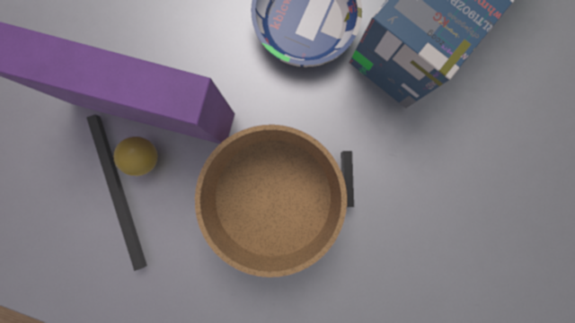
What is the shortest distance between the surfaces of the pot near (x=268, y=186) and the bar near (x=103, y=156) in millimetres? about 87 mm
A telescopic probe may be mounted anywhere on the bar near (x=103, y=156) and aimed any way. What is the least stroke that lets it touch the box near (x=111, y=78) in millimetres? about 5 mm
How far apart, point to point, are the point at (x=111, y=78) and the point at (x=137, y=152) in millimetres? about 104 mm
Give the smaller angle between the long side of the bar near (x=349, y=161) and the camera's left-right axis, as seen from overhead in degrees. about 89 degrees
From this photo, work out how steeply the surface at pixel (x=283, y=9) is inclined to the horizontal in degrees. about 0 degrees
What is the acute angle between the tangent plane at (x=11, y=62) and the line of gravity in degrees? about 90 degrees
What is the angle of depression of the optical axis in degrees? about 86 degrees
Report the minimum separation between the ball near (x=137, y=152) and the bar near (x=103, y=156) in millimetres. about 13 mm
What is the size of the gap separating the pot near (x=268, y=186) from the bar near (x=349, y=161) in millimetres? about 8 mm
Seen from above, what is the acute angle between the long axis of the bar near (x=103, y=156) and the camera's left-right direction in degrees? about 71 degrees
